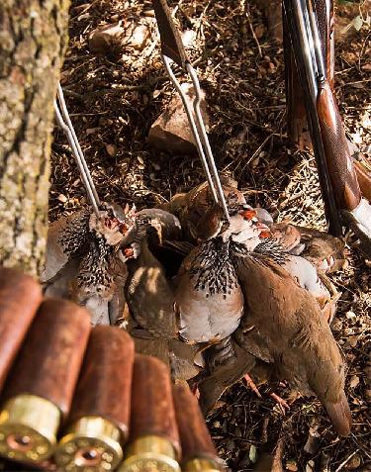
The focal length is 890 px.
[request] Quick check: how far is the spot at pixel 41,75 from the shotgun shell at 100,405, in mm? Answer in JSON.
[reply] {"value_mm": 133}
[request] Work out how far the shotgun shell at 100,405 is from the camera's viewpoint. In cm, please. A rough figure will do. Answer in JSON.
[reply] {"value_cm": 33}
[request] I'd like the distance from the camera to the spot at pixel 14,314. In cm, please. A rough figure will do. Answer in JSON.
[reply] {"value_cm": 33}
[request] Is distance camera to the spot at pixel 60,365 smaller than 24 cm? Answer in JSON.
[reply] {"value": false}
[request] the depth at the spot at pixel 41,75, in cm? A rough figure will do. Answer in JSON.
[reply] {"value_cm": 36}
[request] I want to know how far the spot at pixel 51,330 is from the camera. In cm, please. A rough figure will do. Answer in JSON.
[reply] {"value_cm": 34}
